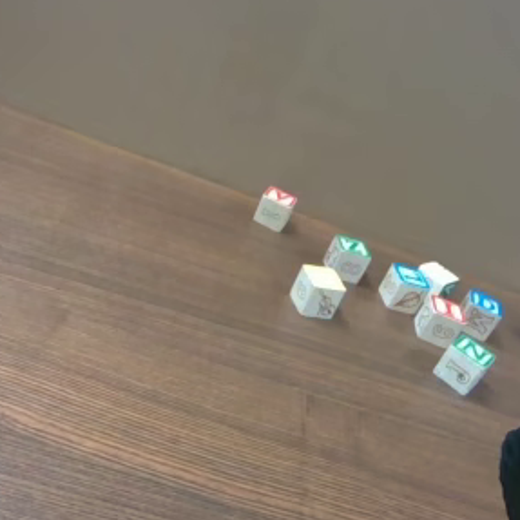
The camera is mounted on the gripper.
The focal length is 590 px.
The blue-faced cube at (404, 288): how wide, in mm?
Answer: Approximately 40 mm
